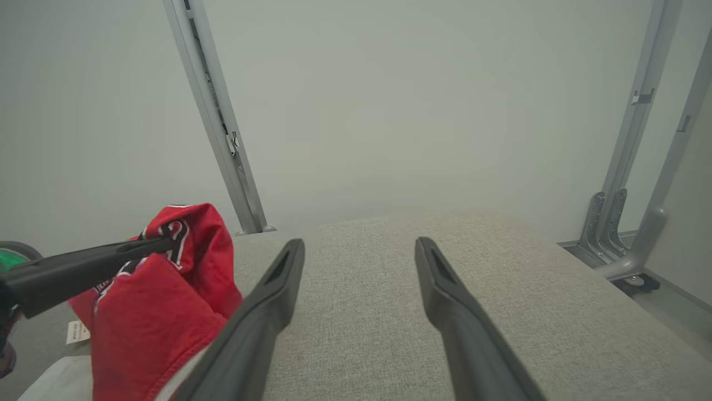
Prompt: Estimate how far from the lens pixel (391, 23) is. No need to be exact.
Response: Roughly 0.57m

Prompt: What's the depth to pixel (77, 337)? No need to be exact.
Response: Roughly 0.28m

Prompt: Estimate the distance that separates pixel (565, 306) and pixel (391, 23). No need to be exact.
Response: Roughly 0.60m

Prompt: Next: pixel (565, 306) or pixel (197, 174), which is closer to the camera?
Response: Pixel (565, 306)

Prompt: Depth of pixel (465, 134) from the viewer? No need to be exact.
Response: Roughly 0.68m

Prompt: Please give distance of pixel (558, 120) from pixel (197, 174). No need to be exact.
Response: Roughly 0.91m

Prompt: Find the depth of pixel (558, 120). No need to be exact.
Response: Roughly 0.66m

